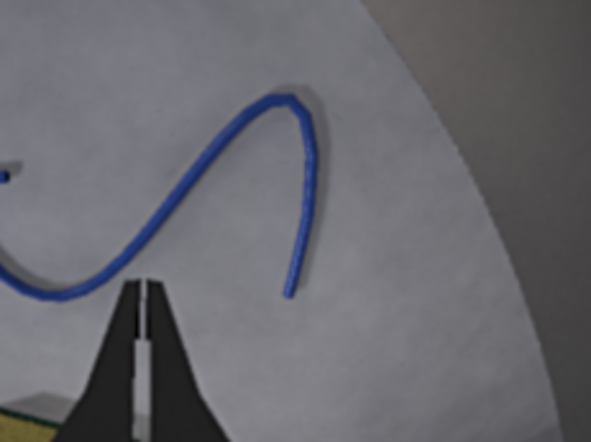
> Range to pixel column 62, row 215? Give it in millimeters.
~194mm
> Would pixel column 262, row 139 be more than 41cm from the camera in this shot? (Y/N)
N
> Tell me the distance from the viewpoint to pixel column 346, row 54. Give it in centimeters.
~20.7cm
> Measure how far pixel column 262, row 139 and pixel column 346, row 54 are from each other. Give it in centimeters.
~6.0cm
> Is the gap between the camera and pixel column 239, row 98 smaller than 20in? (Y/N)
Y
